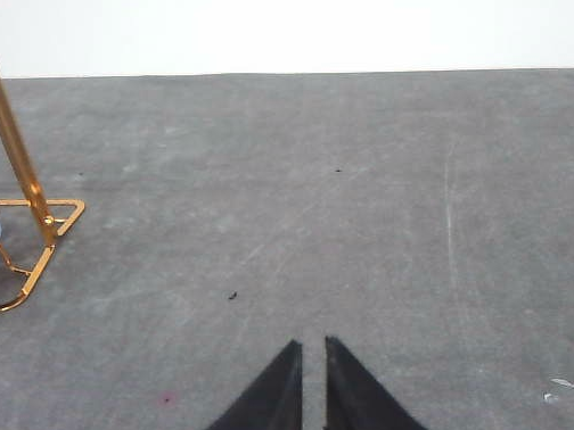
**Does the spot at pixel (534,313) fall at a range of less than 20 in from the camera? Return a boolean.**
true

**Quick one: depth of the spot at pixel (308,397)?**
9.6 in

**Going by depth from the camera, is the spot at pixel (470,92) the nearer one relative to the spot at pixel (93,185)? Return a boolean.**
false

**Based on this photo, what's the distance between the spot at pixel (308,397) and the spot at pixel (459,171)?**
10.4 in

